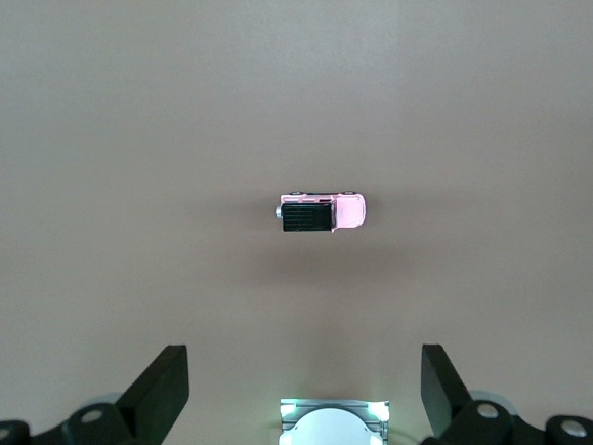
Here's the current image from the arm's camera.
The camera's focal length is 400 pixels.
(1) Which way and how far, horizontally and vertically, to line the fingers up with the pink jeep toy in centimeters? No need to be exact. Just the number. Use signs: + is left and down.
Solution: 3, -1
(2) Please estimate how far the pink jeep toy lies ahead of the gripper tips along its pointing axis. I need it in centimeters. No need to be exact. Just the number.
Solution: 41
